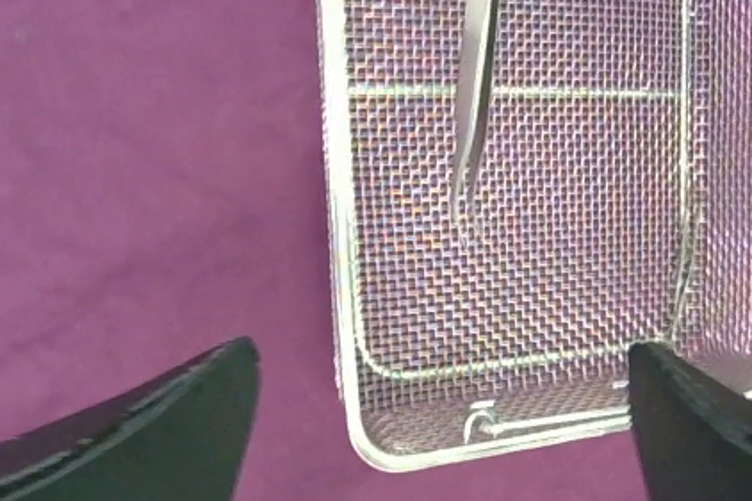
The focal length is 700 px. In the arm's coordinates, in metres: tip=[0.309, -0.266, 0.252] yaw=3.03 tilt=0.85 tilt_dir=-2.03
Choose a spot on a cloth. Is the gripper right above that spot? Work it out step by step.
Cloth: at (113, 189)
Spot straight below the gripper: (303, 263)
Offset right in the picture ≈ -0.088 m
Offset up in the picture ≈ 0.036 m
Picture right, in the arm's axes = (cos(yaw), sin(yaw)) = (cos(3.03), sin(3.03)) = (-0.994, 0.111)
Picture up, in the arm's axes = (-sin(yaw), cos(yaw)) = (-0.111, -0.994)
Move = offset right · picture right + offset up · picture up = -0.088 · (-0.994, 0.111) + 0.036 · (-0.111, -0.994) = (0.083, -0.046) m
Target = tip + move = (0.309, -0.266) + (0.083, -0.046) = (0.392, -0.312) m
Distance to move = √(0.083² + (-0.046)²) = 0.095 m
Lined up (within 0.02 m)? 0.095 ≥ 0.02, so no
